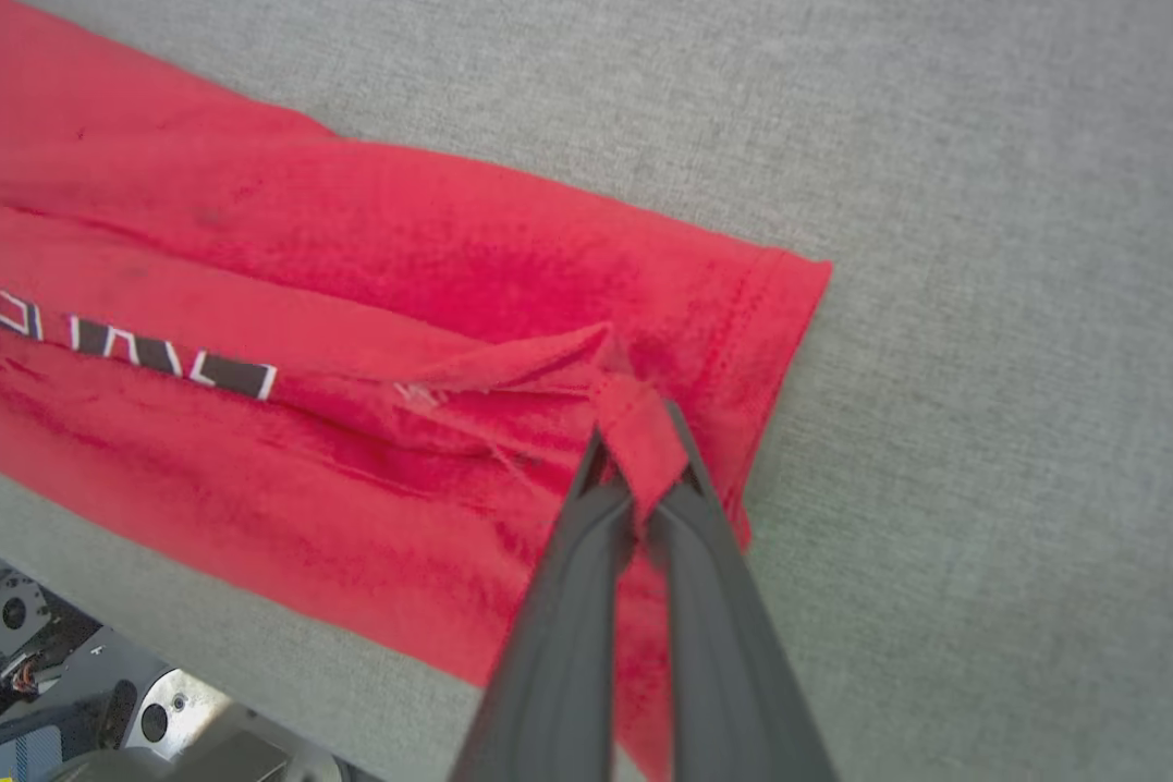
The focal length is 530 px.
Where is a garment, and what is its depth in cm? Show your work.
Pixel: (425, 312)
Endpoints: (242, 586), (384, 146)
Apparent size = √((384 − 242)² + (586 − 146)²) = 462 px
Physical size ≈ 13.8 cm
Distance = focal length × physical size ÷ apparent size = 530 × 13.8 ÷ 462 = 15.8 cm
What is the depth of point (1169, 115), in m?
0.140
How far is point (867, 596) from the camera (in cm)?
13.7
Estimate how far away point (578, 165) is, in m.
0.152
